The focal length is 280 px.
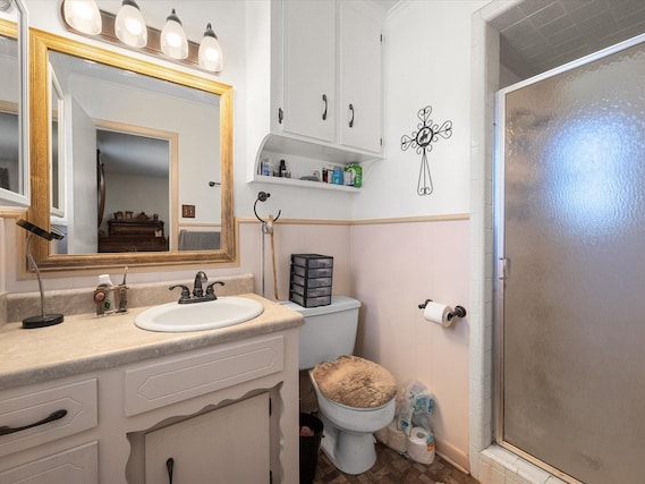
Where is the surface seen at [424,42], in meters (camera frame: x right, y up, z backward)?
(0.58, 1.13, -1.59)

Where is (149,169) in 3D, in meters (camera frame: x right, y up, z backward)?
(-0.86, 0.36, -1.42)

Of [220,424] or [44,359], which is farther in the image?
[220,424]

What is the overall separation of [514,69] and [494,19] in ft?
2.00

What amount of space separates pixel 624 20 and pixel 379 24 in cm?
124

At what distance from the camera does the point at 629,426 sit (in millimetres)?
1023

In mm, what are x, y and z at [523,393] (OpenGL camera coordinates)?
(941, -711, -1306)

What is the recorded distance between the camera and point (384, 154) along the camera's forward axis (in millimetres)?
1857

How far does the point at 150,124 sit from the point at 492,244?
1.80m

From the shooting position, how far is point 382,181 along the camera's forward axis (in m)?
1.89

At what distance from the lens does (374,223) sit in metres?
1.94

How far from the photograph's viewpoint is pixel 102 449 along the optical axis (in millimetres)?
838

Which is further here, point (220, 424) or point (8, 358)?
point (220, 424)

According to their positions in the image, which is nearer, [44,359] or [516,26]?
[44,359]

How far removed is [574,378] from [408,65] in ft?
5.86

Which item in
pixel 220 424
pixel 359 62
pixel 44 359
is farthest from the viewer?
pixel 359 62

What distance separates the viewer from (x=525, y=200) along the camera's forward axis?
4.23 feet

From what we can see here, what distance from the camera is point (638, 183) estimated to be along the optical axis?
100 cm

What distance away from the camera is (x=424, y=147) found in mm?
1612

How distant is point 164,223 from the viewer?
4.75 ft

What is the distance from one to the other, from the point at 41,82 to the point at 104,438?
137 cm

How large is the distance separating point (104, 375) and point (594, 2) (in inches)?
95.4

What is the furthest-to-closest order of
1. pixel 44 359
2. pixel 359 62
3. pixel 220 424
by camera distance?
1. pixel 359 62
2. pixel 220 424
3. pixel 44 359
